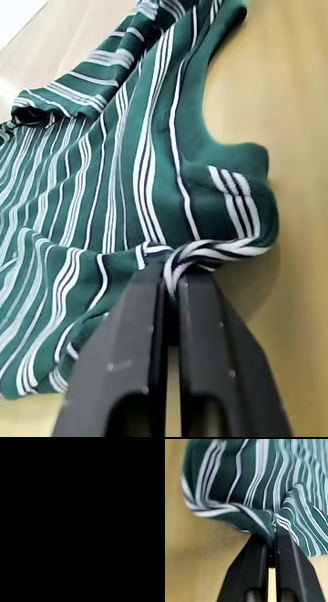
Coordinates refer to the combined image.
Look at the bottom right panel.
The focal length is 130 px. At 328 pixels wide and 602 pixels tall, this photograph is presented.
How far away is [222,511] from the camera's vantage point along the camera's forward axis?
0.293 ft

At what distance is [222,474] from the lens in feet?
0.40

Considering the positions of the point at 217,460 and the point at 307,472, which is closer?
the point at 217,460

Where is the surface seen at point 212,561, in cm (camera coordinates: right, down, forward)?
(-2.6, 3.2, 10.5)

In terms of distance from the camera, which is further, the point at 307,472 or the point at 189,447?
the point at 307,472

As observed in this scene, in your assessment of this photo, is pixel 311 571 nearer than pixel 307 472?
Yes

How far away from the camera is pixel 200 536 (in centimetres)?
10.7

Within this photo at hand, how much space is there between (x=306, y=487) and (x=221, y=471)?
0.13 meters

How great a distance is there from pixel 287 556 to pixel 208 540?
0.221 ft

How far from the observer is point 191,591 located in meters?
0.10

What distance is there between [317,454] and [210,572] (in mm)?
260

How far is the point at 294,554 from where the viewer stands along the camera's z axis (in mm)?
64

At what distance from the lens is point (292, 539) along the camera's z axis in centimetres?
7.3

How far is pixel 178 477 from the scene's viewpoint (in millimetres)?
108

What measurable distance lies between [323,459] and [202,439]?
0.776ft

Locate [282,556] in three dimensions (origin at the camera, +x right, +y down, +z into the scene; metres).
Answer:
(0.018, 0.018, 0.063)

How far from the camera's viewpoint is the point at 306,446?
0.687 ft
